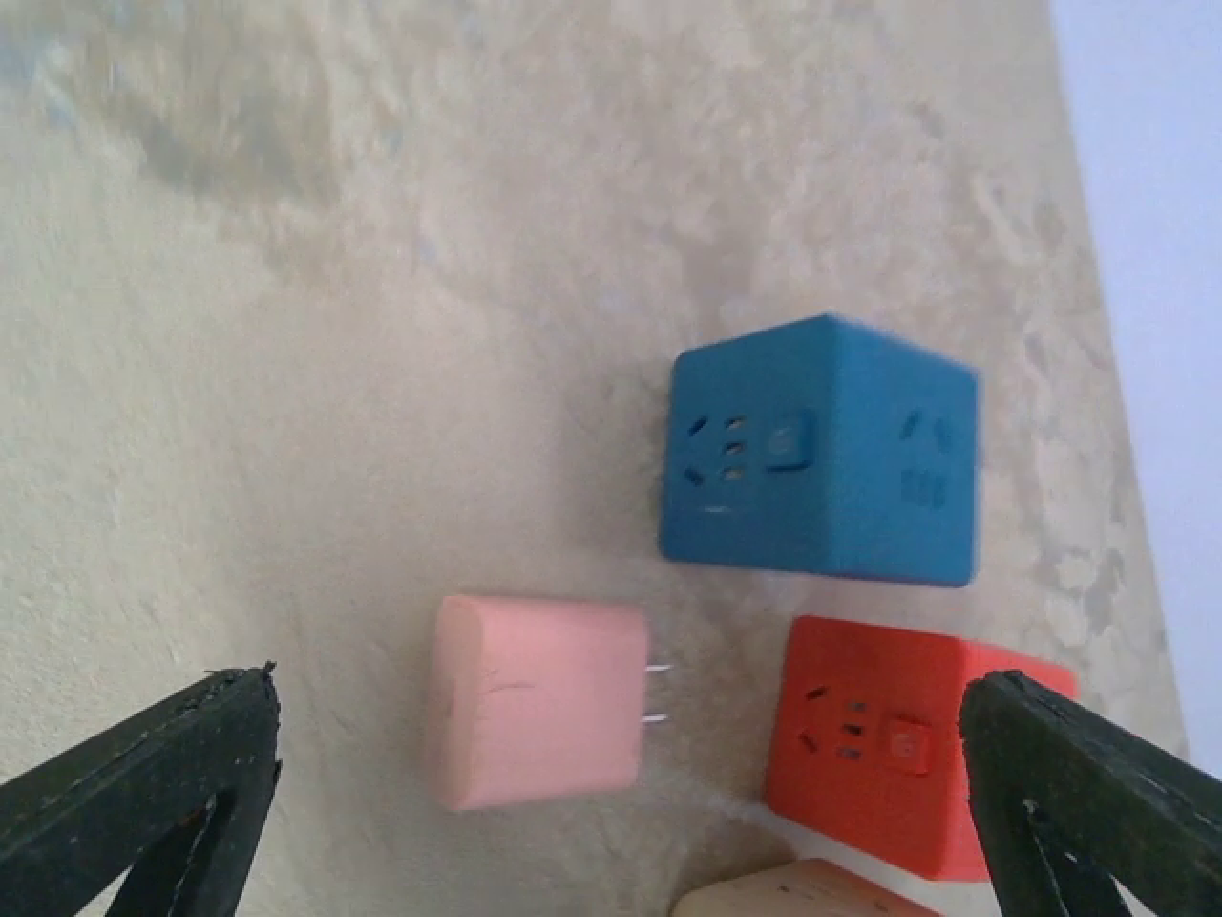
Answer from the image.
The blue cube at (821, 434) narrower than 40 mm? No.
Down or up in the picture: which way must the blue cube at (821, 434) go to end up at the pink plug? Down.
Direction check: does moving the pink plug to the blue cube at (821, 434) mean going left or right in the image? Right.
